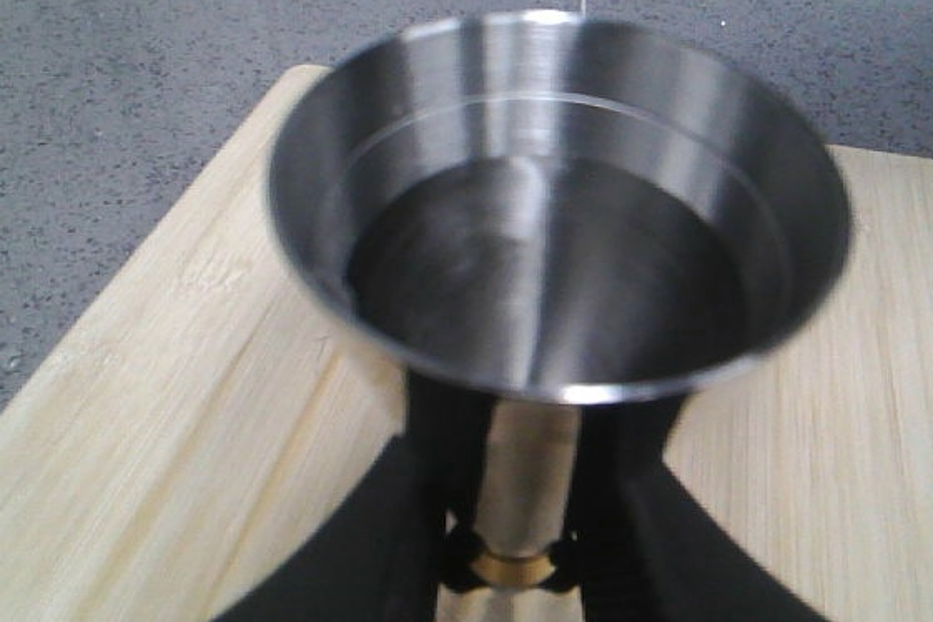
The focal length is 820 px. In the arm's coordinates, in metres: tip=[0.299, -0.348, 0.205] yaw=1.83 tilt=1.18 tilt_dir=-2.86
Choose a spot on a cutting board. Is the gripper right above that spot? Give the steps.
Cutting board: pixel (203, 416)
Going straight down, the gripper lands at: (517, 462)
Error right in the picture ≈ -0.078 m
Error up in the picture ≈ 0.055 m
Picture right, in the arm's axes = (cos(yaw), sin(yaw)) = (cos(1.83), sin(1.83)) = (-0.256, 0.967)
Picture up, in the arm's axes = (-sin(yaw), cos(yaw)) = (-0.967, -0.256)
Move = error right × picture right + error up × picture up = -0.078 × (-0.256, 0.967) + 0.055 × (-0.967, -0.256) = (-0.033, -0.090) m
New position = tip + move = (0.299, -0.348) + (-0.033, -0.090) = (0.266, -0.438) m
Length of the move = √((-0.033)² + (-0.090)²) = 0.096 m
Lined up (within 0.02 m)? 0.096 ≥ 0.02, so no
